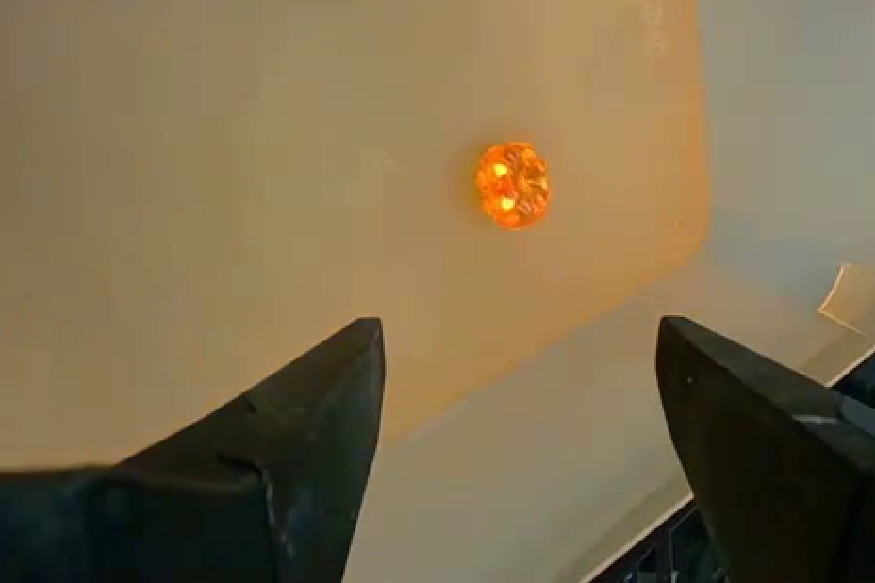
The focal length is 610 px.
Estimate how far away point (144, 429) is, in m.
0.150
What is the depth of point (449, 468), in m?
0.178
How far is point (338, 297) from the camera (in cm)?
16.4
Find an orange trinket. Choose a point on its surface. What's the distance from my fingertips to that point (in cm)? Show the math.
Where the fingertips would meet: at (530, 346), depth ≈ 10.9 cm
Orange trinket: at (511, 183), depth ≈ 16.9 cm
Ahead = object depth − fingertip depth = 16.9 − 10.9 = 6.0 cm
Right of the fingertips ≈ 0.1 cm
Down from the fingertips ≈ -3.4 cm
Distance = √(ahead² + right² + down²) = √(6.0² + 0.1² + (-3.4)²) = 6.9 cm
